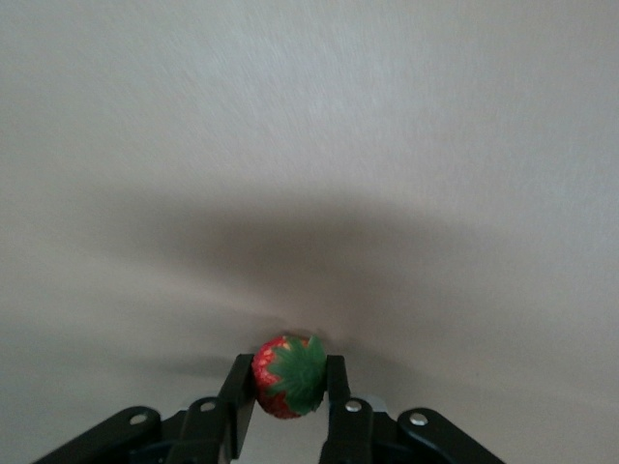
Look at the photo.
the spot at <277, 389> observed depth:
14 centimetres
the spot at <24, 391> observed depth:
16 centimetres
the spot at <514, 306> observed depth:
16 centimetres
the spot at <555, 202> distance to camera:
15 centimetres
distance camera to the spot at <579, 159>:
14 centimetres
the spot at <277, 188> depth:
14 centimetres
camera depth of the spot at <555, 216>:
15 centimetres
